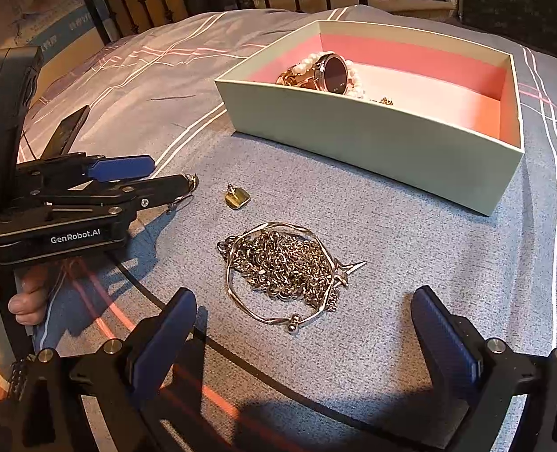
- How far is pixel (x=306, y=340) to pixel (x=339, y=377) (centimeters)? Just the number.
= 2.2
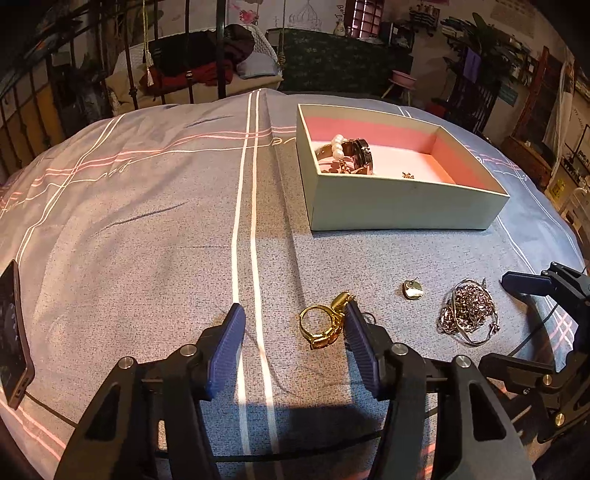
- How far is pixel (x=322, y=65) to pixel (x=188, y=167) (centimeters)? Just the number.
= 251.1
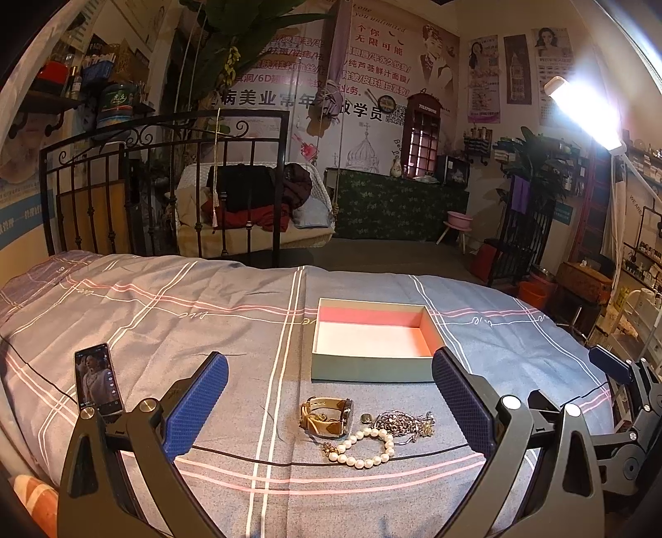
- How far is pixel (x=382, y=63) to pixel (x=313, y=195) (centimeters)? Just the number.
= 220.8
